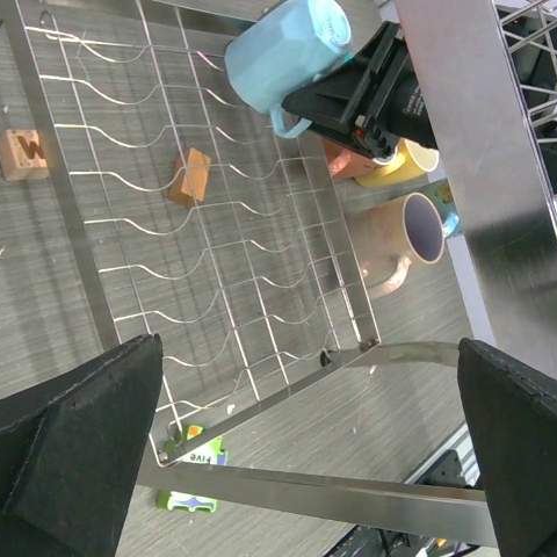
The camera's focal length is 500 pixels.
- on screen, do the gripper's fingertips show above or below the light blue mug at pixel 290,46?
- below
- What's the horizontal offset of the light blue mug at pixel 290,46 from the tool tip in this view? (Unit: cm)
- 2.0 centimetres to the left
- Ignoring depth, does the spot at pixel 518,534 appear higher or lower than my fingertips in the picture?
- lower
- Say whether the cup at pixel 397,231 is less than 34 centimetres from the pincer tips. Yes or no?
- no
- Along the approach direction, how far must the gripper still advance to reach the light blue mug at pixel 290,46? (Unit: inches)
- 14.3 inches
